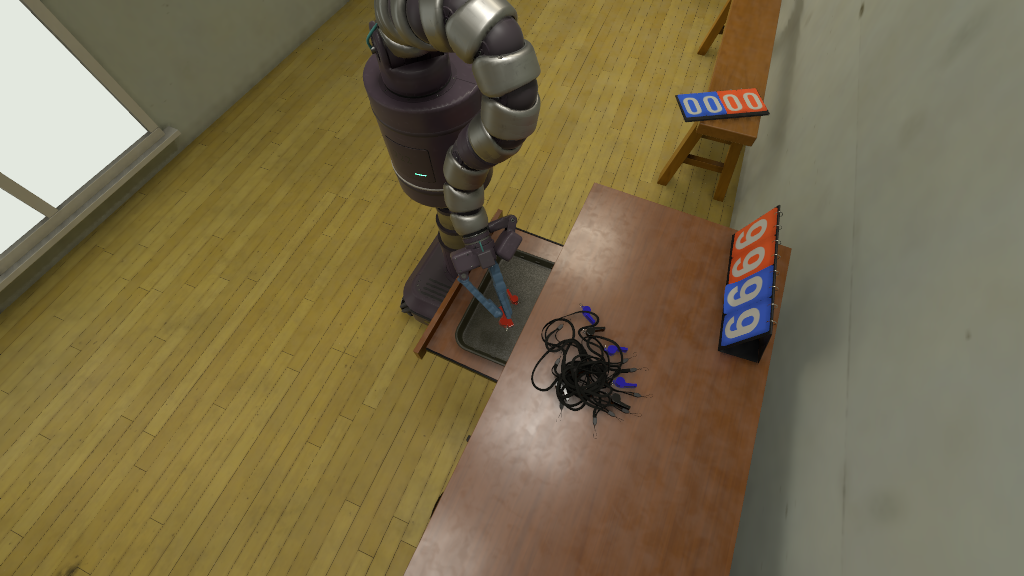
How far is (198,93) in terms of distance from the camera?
236.7 cm

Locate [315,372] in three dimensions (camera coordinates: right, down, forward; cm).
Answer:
(-83.4, 35.9, 179.1)

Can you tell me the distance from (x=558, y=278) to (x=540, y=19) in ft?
8.524

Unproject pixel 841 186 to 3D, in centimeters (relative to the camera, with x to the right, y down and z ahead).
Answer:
(88.5, -27.2, 113.3)

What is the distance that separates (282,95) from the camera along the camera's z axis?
2610 mm

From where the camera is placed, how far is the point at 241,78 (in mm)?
2561

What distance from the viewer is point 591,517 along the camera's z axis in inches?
33.95

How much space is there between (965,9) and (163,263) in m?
2.922

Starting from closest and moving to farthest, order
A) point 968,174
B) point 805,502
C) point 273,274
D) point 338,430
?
point 968,174
point 805,502
point 338,430
point 273,274

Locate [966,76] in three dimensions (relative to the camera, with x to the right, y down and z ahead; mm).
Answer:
(865, -403, 804)

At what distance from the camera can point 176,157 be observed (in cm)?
237.8

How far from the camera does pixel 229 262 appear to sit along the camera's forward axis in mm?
2051

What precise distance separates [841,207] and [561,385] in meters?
0.867

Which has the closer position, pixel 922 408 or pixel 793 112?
pixel 922 408

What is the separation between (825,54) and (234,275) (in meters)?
2.684

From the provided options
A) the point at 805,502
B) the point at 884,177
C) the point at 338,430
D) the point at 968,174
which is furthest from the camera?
the point at 338,430

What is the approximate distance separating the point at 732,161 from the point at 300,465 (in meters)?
2.278

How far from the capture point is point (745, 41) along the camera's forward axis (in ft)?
6.562

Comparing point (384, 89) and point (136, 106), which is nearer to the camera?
point (384, 89)

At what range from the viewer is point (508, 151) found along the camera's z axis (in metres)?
0.747

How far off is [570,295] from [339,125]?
2.055 meters

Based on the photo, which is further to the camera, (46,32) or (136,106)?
(136,106)

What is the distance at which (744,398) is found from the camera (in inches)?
38.18
